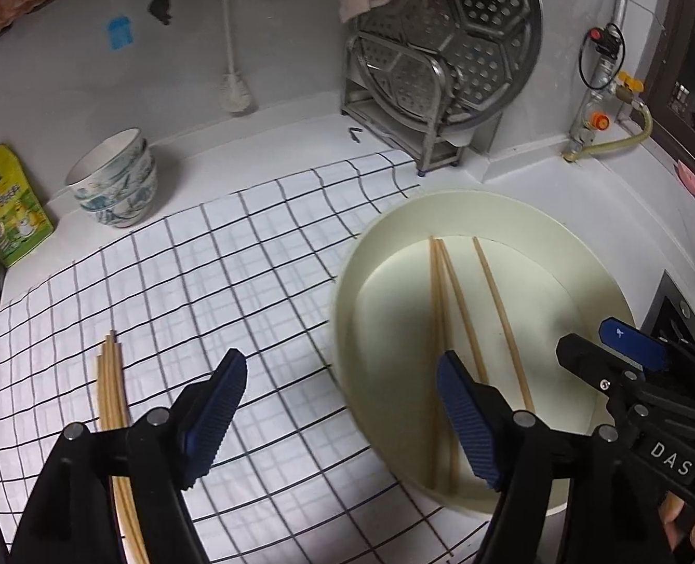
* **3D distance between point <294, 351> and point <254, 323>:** 1.9 in
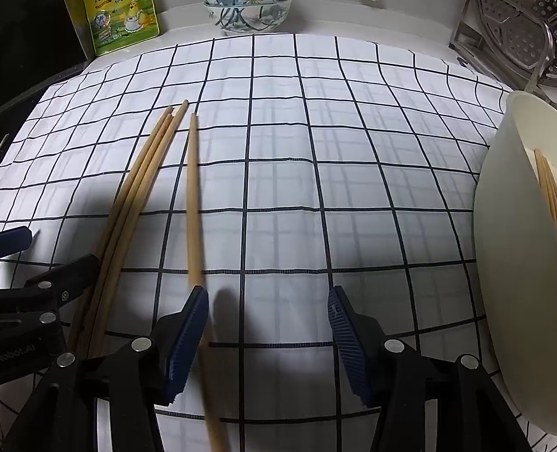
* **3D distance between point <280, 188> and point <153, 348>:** 4.8 in
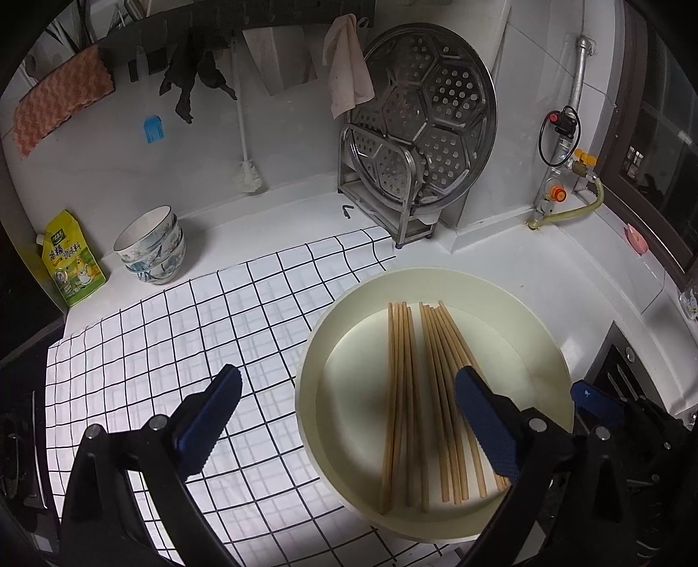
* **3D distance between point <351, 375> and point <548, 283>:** 16.5 in
